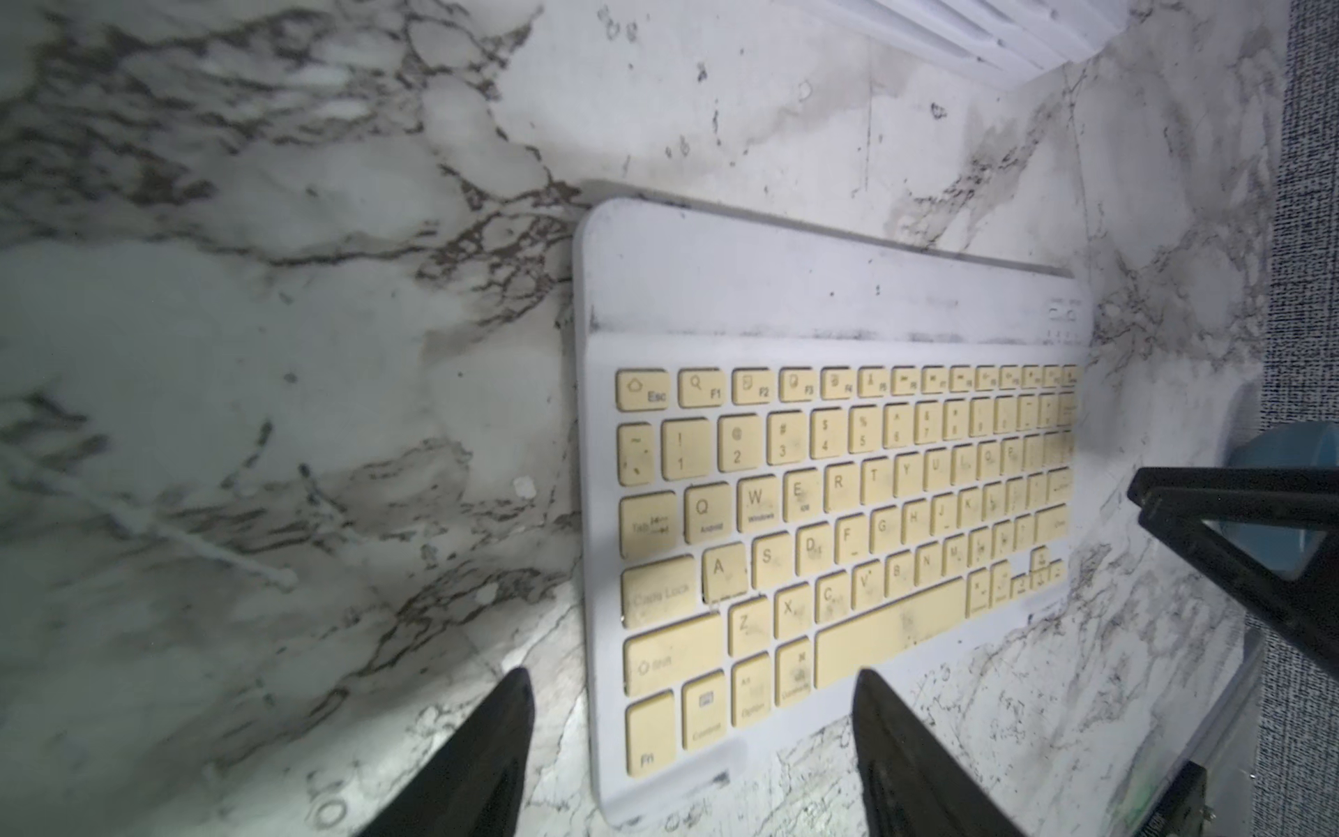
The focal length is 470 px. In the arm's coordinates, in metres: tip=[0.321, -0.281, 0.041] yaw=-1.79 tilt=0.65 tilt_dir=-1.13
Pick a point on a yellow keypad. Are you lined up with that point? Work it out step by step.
Yellow keypad: pixel (832, 304)
Where the gripper would land, going straight down: (628, 632)
Error right in the image ≈ 0.069 m
Error up in the image ≈ 0.080 m
Image right, in the arm's axes = (cos(yaw), sin(yaw)) = (cos(-1.79), sin(-1.79)) = (-0.217, -0.976)
Image up, in the arm's axes = (-sin(yaw), cos(yaw)) = (0.976, -0.217)
Move = error right × image right + error up × image up = 0.069 × (-0.217, -0.976) + 0.080 × (0.976, -0.217) = (0.063, -0.085) m
Target = tip + move = (0.321, -0.281) + (0.063, -0.085) = (0.384, -0.366) m
Length of the move = √(0.063² + (-0.085)²) = 0.106 m
Lined up (within 0.02 m)? 0.106 ≥ 0.02, so no
